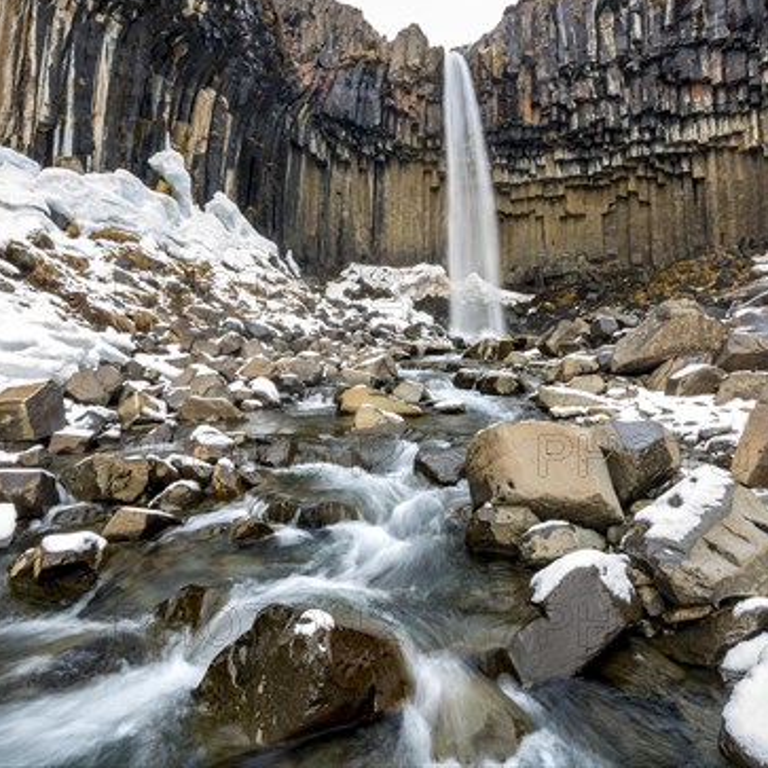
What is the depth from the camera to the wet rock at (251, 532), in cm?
486.3
